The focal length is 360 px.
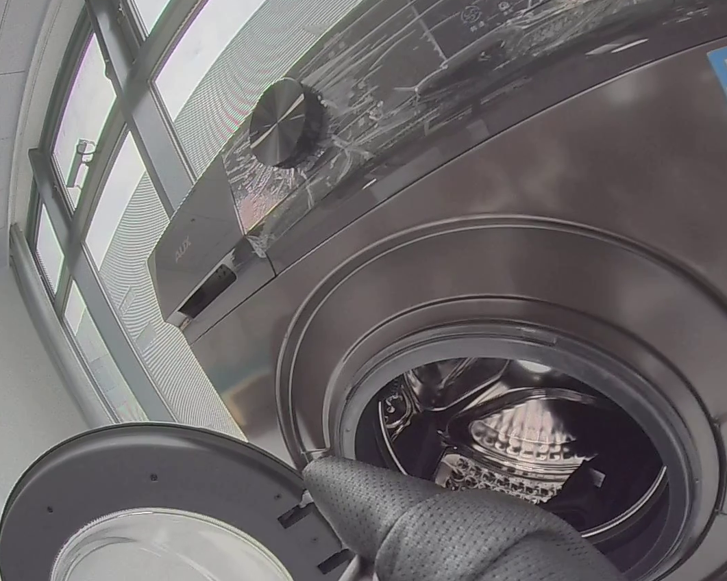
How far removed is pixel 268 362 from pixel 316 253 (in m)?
0.136

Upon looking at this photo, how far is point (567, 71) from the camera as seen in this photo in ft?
0.486

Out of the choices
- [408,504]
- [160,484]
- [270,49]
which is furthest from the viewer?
[270,49]

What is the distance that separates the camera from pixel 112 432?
0.981 feet

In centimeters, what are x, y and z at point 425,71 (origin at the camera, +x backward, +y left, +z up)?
(-17.8, -3.1, 11.8)

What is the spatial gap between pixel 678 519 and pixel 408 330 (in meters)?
0.255

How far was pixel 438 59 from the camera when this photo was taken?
0.173 metres

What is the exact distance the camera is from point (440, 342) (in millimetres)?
234

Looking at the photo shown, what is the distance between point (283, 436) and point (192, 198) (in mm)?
264

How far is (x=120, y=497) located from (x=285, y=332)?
0.241 metres

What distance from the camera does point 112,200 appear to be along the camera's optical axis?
1876 millimetres

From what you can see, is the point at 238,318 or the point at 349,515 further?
the point at 238,318

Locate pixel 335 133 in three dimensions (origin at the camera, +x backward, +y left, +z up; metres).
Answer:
(-0.217, 0.018, 0.098)

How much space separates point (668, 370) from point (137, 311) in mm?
2592

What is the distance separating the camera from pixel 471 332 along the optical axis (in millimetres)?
222

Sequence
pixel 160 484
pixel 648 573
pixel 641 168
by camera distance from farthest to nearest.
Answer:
pixel 160 484 → pixel 648 573 → pixel 641 168

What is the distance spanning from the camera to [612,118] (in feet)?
0.475

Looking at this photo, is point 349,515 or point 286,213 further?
point 286,213

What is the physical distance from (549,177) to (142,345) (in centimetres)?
270.5

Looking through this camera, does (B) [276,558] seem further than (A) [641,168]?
Yes

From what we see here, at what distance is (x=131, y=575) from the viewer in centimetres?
25.1

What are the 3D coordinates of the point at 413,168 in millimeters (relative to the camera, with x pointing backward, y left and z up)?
(-205, -28, 71)

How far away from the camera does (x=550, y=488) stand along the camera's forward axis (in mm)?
459
